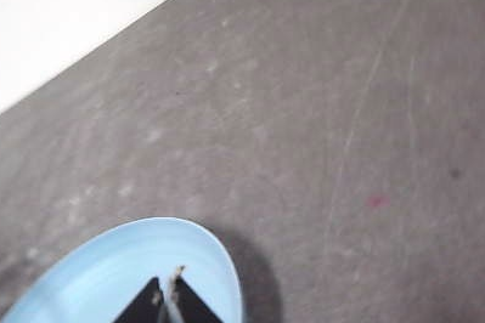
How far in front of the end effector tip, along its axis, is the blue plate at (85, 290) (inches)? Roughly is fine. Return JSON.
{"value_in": 8}
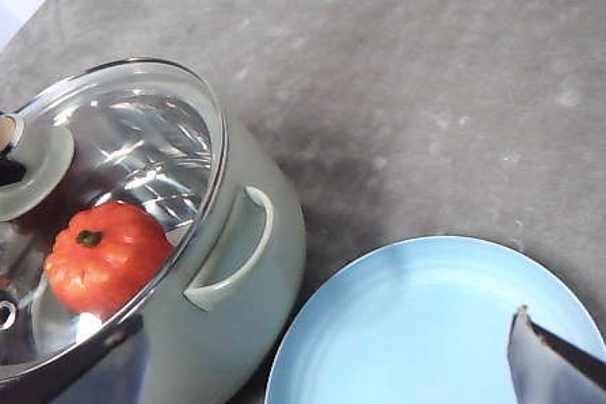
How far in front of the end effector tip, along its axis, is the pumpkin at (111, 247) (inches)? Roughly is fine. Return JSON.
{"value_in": 10}
